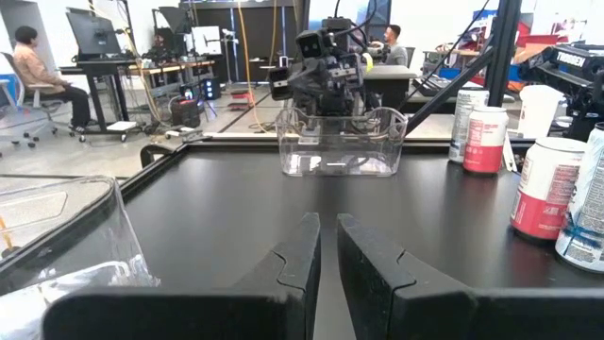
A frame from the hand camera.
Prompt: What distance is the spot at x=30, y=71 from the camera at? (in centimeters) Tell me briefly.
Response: In camera coordinates, the spot at x=30, y=71 has a depth of 324.8 cm.

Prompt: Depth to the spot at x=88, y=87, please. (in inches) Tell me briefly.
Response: Relative to the camera, the spot at x=88, y=87 sits at a depth of 141.7 in.

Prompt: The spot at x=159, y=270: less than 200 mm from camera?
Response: no

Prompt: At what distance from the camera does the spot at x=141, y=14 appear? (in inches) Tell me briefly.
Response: Relative to the camera, the spot at x=141, y=14 sits at a depth of 137.0 in.

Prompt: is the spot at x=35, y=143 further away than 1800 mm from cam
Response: yes

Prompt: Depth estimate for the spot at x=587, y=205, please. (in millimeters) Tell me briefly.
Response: From the viewpoint of this photo, the spot at x=587, y=205 is 345 mm away.

